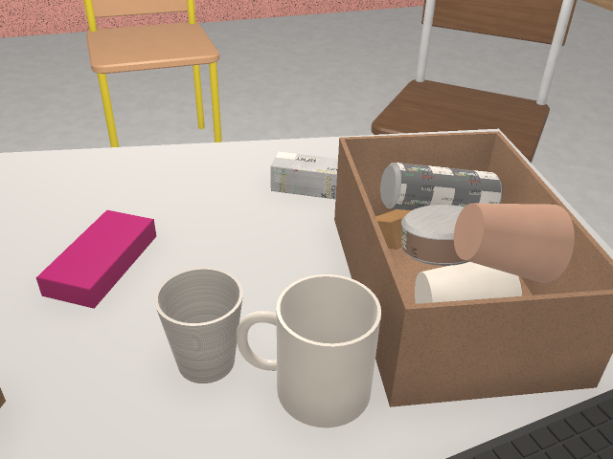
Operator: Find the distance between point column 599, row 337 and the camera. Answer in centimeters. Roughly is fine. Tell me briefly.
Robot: Approximately 52 cm.
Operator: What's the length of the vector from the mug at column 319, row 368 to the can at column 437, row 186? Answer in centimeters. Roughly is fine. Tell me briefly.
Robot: Close to 28 cm.
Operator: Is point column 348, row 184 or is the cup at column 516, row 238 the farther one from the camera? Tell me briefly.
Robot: It's point column 348, row 184.
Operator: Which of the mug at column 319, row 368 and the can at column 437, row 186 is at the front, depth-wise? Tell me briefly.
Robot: Going with the mug.
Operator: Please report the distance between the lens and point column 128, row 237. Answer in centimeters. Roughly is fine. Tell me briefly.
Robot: Depth: 69 cm.
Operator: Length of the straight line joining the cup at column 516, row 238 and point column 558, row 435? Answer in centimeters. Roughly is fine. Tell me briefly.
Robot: Straight line: 17 cm.
